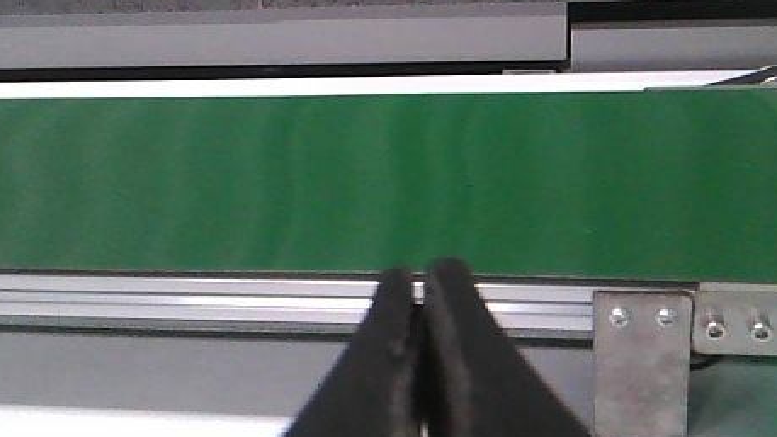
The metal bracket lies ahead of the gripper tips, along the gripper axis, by 13.4 cm.
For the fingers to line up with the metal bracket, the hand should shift 7.3 cm to the right.
